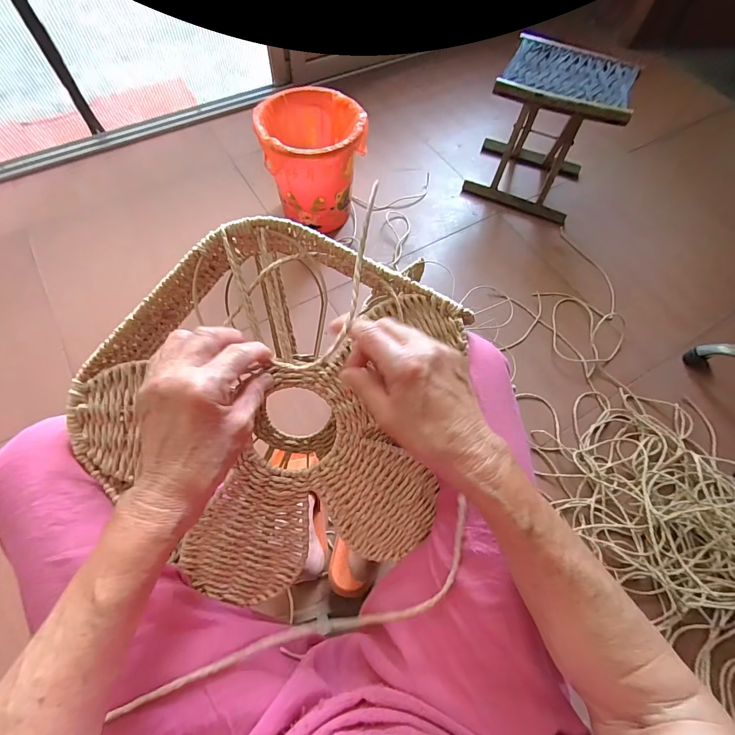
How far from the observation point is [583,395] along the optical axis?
0.871m

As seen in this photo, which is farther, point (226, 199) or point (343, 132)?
point (226, 199)

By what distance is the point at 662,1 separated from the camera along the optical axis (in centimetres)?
130.5

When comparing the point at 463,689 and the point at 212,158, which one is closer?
the point at 463,689

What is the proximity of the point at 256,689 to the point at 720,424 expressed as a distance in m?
1.032

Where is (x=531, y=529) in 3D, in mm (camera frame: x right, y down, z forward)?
(112, 111, 259)

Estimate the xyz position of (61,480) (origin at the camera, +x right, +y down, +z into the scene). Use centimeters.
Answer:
(-25.2, 9.3, 31.2)

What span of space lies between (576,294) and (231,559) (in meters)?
0.980

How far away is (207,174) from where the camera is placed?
3.736 ft

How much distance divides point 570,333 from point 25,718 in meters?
1.041

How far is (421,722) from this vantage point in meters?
0.295

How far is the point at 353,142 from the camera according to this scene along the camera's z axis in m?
0.847

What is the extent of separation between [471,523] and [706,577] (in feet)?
2.277

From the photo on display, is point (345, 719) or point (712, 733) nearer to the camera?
point (712, 733)

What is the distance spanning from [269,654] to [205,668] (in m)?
0.056

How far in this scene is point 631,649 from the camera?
0.819 ft

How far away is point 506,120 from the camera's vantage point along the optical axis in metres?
1.240

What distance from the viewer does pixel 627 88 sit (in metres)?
0.857

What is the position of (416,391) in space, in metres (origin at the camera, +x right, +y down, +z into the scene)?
(0.034, 0.016, 0.262)

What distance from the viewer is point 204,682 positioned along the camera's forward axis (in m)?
0.302

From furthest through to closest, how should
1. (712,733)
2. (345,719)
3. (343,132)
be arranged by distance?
(343,132), (345,719), (712,733)

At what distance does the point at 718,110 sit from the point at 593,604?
5.741 ft

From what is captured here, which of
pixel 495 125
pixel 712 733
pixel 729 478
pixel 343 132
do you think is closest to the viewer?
pixel 712 733
